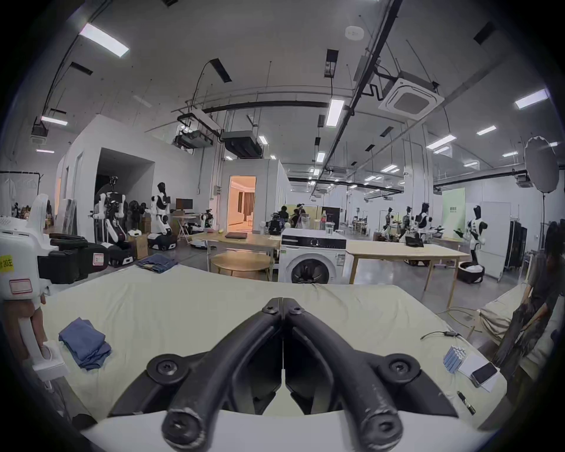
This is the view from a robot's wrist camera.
the surface at (358, 208) depth value: 24 feet
deeper of the surface at (194, 291) and the surface at (222, 145): the surface at (222, 145)
the surface at (428, 256) z-depth: 4 feet
measured depth of the surface at (255, 221): 21 feet
real distance the surface at (348, 144) to the surface at (428, 256): 27 feet
distance from camera to the surface at (348, 144): 25 feet
measured depth of the surface at (266, 207): 21 feet
